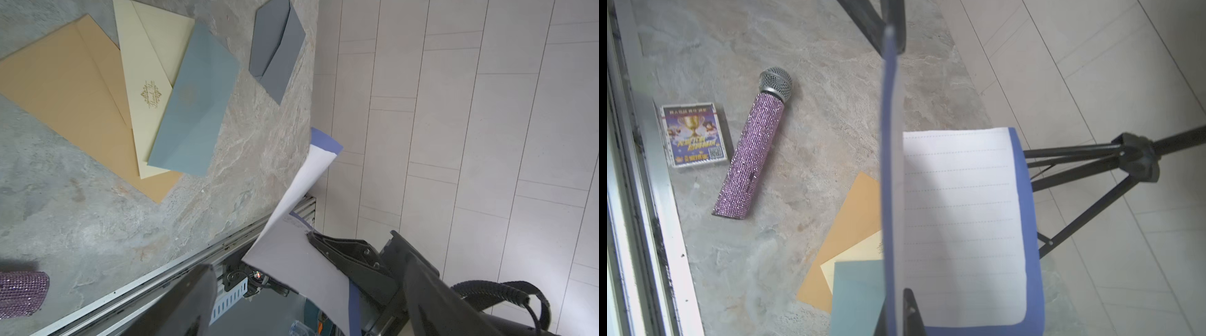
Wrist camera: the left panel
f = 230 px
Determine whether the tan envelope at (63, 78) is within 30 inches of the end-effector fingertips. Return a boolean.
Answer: True
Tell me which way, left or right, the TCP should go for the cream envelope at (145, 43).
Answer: Left.
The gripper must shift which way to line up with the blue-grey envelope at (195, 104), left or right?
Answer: Left.
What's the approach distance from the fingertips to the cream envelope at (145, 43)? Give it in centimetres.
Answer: About 26.9 centimetres.
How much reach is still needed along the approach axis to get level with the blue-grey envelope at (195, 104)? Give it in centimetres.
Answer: About 30.4 centimetres.
